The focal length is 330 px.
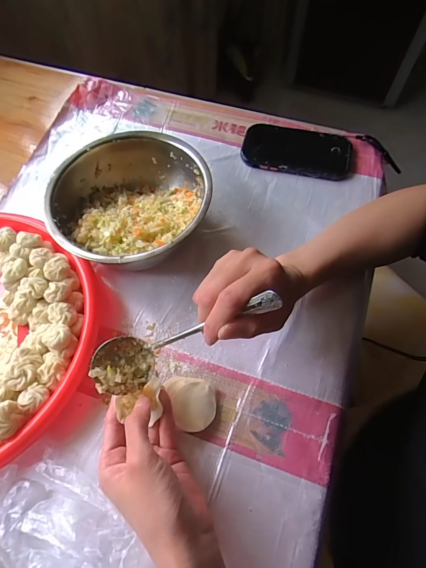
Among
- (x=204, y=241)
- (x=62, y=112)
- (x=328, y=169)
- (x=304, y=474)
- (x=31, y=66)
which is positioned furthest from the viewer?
(x=31, y=66)

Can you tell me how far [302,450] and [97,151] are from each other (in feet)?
1.36

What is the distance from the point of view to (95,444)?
0.32 metres

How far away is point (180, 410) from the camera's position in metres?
0.32

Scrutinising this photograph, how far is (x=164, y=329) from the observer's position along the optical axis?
37.4 centimetres

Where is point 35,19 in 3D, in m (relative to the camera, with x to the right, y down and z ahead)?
(-0.457, -0.681, 0.844)

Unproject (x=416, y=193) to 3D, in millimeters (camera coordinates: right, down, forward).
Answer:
(245, -109, 395)

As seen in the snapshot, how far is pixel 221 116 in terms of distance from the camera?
1.766 ft

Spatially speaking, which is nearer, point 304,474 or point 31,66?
point 304,474

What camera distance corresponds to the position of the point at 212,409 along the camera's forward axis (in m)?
0.33

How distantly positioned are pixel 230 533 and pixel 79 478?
141mm

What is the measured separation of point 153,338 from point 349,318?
224mm

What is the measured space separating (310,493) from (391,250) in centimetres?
26.6

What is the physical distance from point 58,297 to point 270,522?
0.30m

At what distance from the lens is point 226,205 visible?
44.2 centimetres

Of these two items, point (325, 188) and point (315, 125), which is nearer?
point (325, 188)

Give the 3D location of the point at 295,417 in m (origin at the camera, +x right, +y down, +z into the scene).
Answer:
(0.083, 0.133, 0.329)

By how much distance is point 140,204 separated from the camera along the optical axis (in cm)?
41.5

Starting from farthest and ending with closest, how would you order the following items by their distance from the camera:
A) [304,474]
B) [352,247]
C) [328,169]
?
1. [328,169]
2. [352,247]
3. [304,474]

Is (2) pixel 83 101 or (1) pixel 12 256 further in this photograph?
(2) pixel 83 101

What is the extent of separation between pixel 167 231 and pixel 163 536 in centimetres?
27.8

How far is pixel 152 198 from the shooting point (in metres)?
0.41

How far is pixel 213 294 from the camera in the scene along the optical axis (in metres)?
0.25
